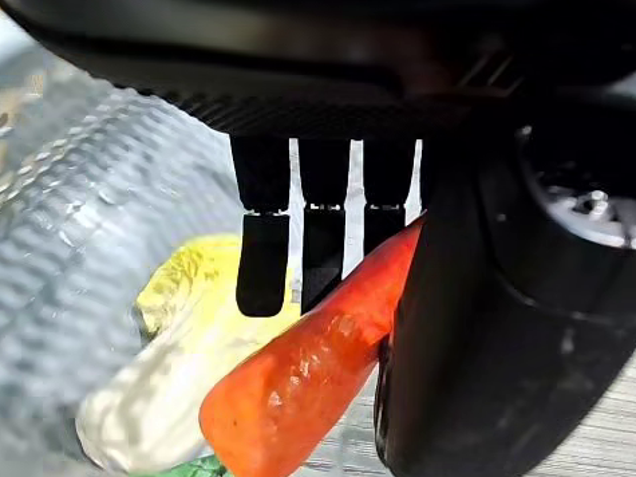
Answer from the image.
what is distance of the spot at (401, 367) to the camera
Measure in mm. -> 80 mm
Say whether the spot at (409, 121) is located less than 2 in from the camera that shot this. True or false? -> false
